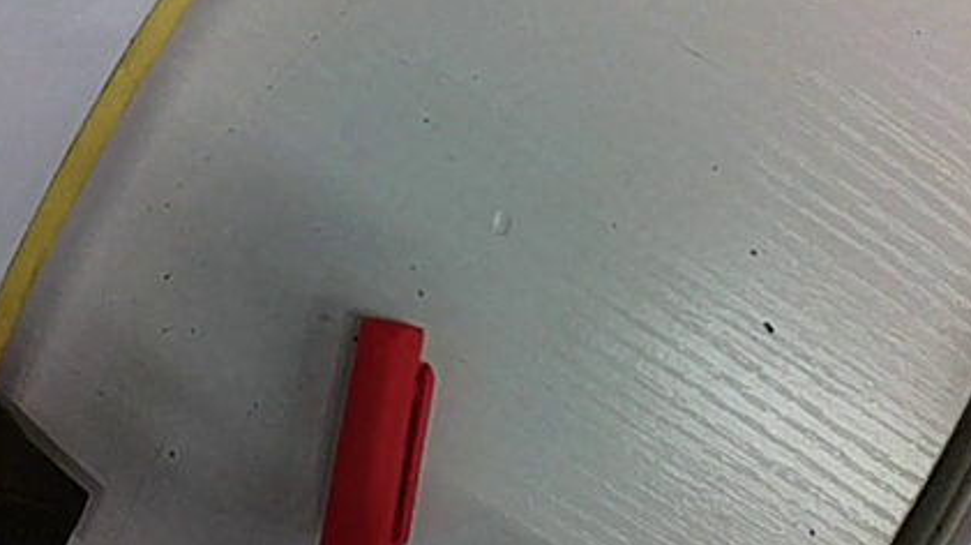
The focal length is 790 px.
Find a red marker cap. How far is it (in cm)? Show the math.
Position in the image: (390, 393)
Endpoints: (339, 437), (423, 453)
Span in pixels = √((423 − 339)² + (453 − 437)²) = 86 px
Physical span ≈ 1.5 cm
Depth = focal length × physical span / span in pixels = 790 × 1.5 / 86 = 13.8 cm
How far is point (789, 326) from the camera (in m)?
0.136
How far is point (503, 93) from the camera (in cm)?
14.1
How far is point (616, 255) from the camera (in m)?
0.138
